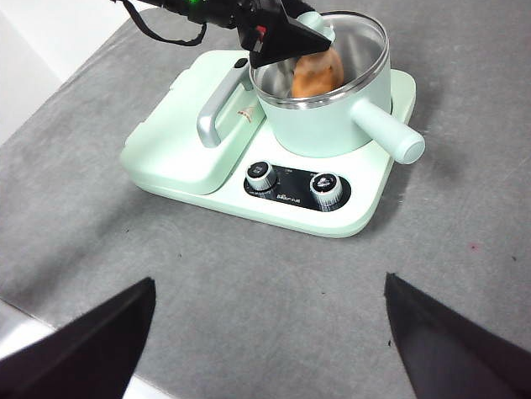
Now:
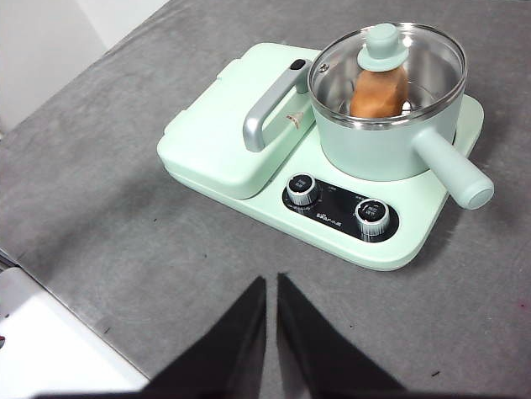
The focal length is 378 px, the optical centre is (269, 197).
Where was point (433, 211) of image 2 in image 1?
[380, 175]
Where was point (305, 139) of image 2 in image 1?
[259, 131]
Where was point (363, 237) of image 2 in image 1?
[321, 209]
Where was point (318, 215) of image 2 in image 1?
[279, 196]
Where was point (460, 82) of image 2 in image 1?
[384, 54]
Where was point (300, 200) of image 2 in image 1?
[260, 186]
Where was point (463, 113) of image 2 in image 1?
[395, 85]
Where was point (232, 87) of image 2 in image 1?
[185, 95]
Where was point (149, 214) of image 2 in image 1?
[121, 226]
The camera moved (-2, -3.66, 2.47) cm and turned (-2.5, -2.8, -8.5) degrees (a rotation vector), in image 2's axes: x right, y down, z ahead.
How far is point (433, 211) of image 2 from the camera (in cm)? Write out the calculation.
Same point in image 1: (380, 175)
Lens distortion: small
Without the rotation = (380, 175) rotated by (2.5, 2.8, 8.5) degrees = (404, 176)
Parallax in y = 176 - 211 = -35 px
Pixels from centre = 176 - 197 = -21 px
Depth = (focal length × move down - pixels from centre × move ahead) / parallax = (378 × (-3.66) - (-21) × 2.47) / (-35) = (-1383.48 - (-51.87)) / (-35) = -1331.61 / (-35) = 38.0 cm
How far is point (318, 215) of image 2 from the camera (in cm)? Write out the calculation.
Same point in image 1: (279, 196)
Lens distortion: small
Without the rotation = (279, 196) rotated by (2.5, 2.8, 8.5) degrees = (299, 182)
Parallax in y = 182 - 215 = -33 px
Pixels from centre = 182 - 197 = -15 px
Depth = (focal length × move down - pixels from centre × move ahead) / parallax = (378 × (-3.66) - (-15) × 2.47) / (-33) = (-1383.48 - (-37.05)) / (-33) = -1346.43 / (-33) = 40.8 cm
